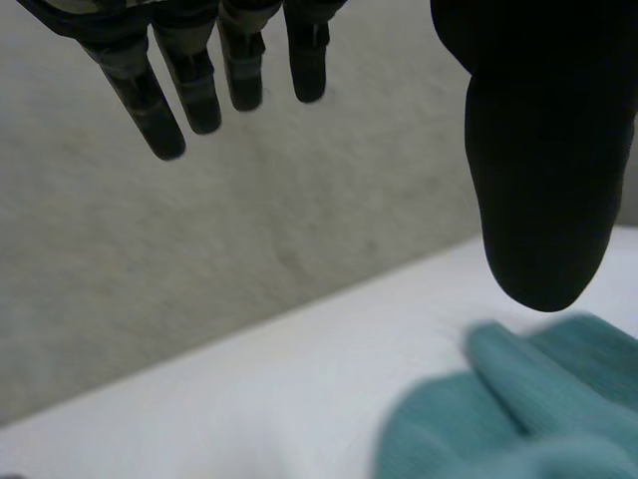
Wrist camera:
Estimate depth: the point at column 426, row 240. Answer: about 90.7 centimeters
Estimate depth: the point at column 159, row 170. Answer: about 66.8 centimeters
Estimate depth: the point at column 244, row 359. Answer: about 58.5 centimeters
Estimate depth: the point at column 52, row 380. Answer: about 65.0 centimeters
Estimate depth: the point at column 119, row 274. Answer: about 66.7 centimeters
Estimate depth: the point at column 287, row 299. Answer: about 79.9 centimeters
